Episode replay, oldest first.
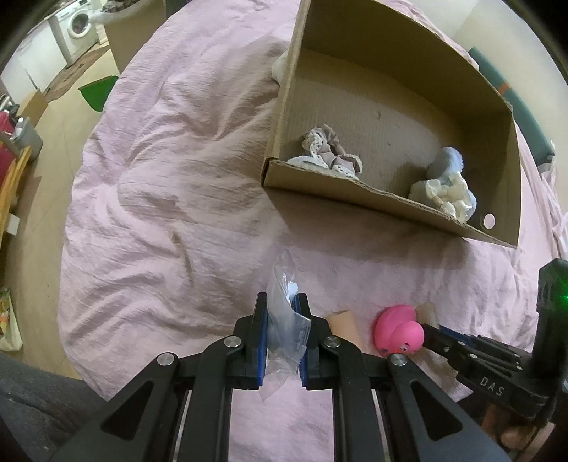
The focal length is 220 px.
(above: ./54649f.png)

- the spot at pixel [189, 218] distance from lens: 153 mm
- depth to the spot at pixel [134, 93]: 176 mm
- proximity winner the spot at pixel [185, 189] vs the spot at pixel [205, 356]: the spot at pixel [205, 356]
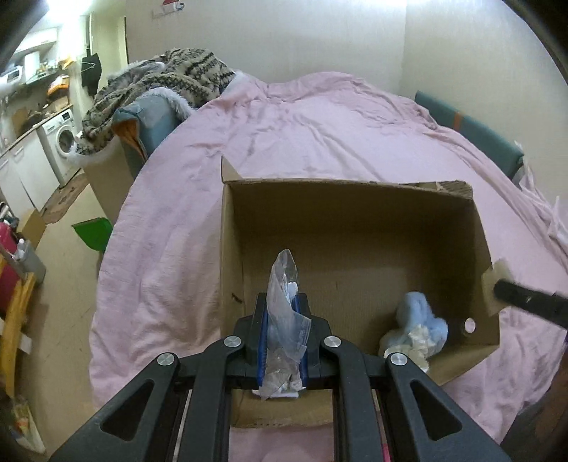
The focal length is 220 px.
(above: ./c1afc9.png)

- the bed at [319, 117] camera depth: 829 mm
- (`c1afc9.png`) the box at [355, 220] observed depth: 236 mm
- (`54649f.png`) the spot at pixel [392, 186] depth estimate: 204 mm
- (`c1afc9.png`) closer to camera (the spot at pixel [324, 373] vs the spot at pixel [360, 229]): the spot at pixel [324, 373]
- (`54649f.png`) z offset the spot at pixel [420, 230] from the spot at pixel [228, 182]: 29 mm
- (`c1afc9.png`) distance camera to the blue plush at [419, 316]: 178 mm
